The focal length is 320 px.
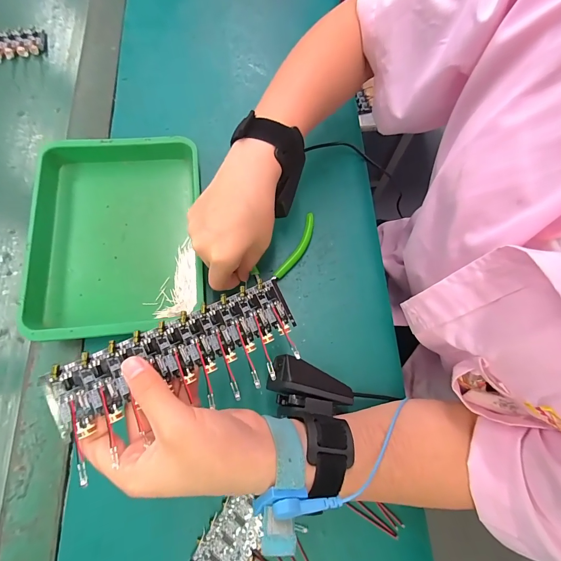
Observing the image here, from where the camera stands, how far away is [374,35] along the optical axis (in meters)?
0.27

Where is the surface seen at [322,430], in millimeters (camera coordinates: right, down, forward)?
(28, 98, 211)

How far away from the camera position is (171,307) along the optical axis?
319 mm

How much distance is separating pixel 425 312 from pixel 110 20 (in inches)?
21.29

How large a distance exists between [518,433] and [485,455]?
0.090 feet

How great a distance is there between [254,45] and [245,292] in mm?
376

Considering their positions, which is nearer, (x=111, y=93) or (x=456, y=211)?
(x=456, y=211)

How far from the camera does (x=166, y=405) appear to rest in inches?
7.22

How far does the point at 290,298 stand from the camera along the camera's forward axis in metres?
0.34

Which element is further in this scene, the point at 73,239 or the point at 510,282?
the point at 73,239

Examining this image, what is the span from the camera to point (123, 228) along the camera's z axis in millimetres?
342

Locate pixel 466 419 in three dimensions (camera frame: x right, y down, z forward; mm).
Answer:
(149, 111, 259)

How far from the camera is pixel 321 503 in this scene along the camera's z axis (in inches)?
7.28

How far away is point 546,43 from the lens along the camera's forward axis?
6.73 inches

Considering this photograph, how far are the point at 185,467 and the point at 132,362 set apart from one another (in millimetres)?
69

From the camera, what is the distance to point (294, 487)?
187 millimetres

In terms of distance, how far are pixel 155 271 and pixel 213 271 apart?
0.10 metres

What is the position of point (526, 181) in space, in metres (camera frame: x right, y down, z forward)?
(0.141, -0.057, 0.185)

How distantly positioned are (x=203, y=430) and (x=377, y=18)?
0.33 metres

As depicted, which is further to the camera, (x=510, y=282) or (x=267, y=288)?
(x=267, y=288)

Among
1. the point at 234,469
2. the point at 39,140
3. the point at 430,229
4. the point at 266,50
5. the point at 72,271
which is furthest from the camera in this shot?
the point at 266,50

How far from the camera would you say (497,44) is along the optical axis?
0.633 feet

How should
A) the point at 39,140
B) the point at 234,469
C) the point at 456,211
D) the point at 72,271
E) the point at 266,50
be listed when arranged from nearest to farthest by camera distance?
the point at 234,469 → the point at 456,211 → the point at 72,271 → the point at 39,140 → the point at 266,50
